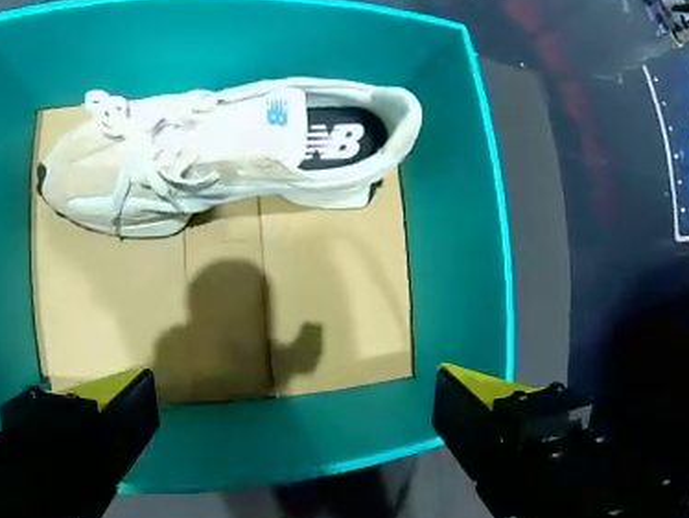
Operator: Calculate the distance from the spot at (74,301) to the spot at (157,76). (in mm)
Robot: 202 millimeters
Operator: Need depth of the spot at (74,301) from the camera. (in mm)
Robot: 269 millimeters
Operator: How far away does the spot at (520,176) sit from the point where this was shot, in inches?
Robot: 18 inches
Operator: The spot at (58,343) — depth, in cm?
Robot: 26 centimeters
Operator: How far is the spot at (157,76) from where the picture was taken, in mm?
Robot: 263 millimeters
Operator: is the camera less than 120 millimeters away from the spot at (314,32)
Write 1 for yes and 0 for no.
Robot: 0
